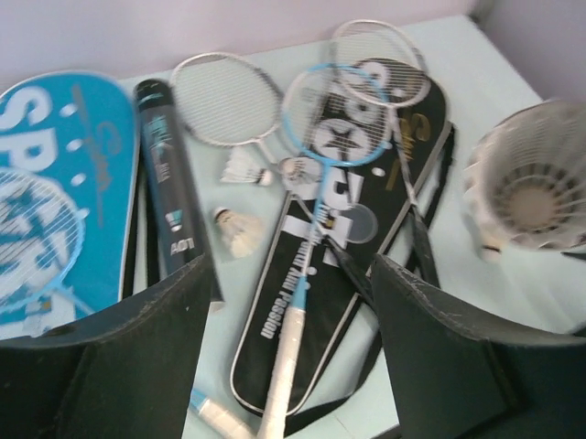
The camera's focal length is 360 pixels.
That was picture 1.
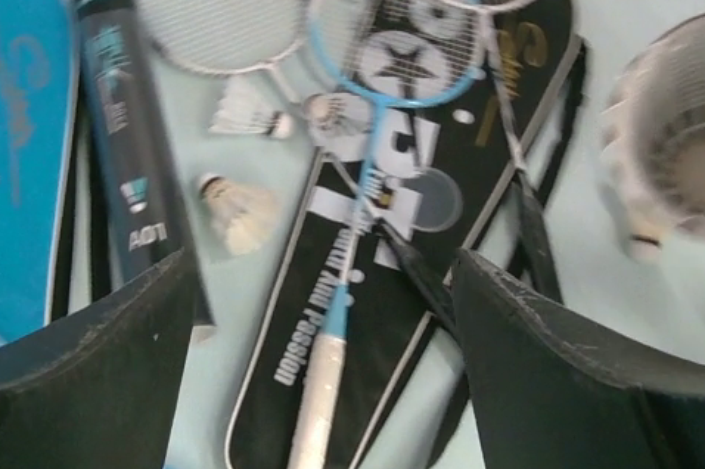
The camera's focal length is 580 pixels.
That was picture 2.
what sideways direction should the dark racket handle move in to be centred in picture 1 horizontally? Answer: left
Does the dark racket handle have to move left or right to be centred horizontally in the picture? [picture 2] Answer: left
